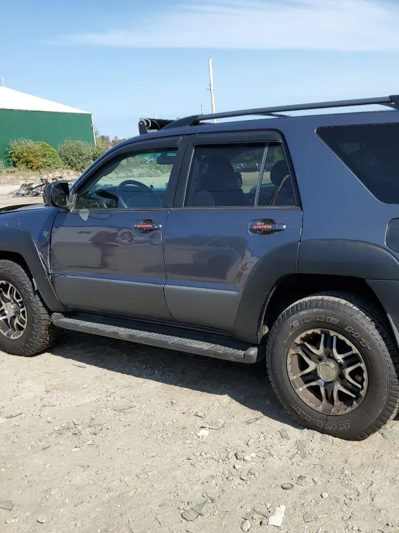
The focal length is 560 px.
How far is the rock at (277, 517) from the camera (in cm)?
270.1
